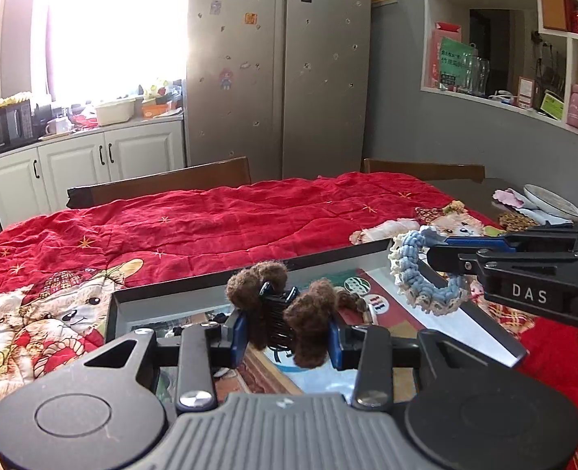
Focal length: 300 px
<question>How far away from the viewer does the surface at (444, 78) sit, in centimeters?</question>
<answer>It's 103 centimeters away.</answer>
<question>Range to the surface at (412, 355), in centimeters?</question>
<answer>I'd say 9 centimeters.</answer>
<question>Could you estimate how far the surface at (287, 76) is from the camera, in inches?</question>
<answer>Roughly 50 inches.</answer>
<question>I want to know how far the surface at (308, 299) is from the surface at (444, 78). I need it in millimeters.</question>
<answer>About 1309 millimeters, straight-line.</answer>
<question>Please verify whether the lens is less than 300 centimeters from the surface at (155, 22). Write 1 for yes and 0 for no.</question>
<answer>1</answer>
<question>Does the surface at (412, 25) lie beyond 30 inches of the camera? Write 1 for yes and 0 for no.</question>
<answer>1</answer>
